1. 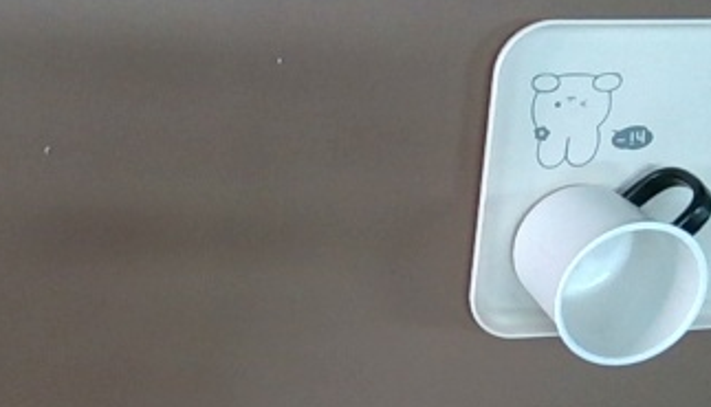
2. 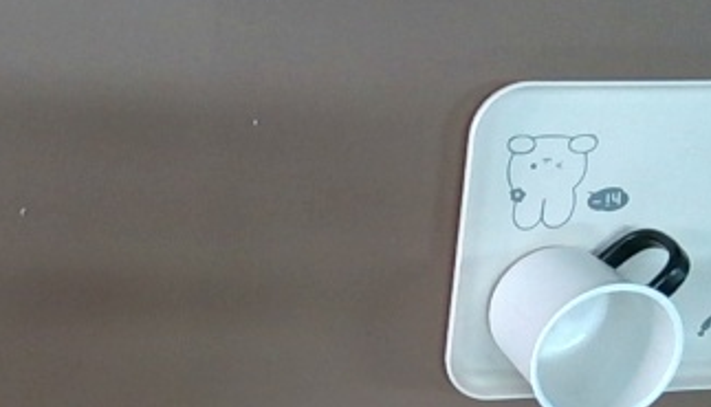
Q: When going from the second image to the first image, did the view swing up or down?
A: down
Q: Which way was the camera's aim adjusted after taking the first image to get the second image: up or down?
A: up
